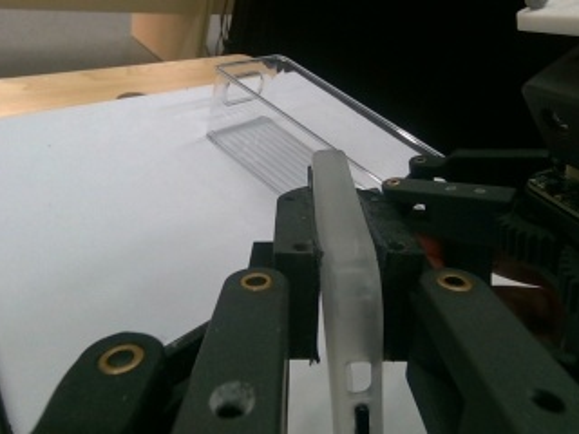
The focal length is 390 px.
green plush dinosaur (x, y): Not in view
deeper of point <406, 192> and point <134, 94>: point <134, 94>
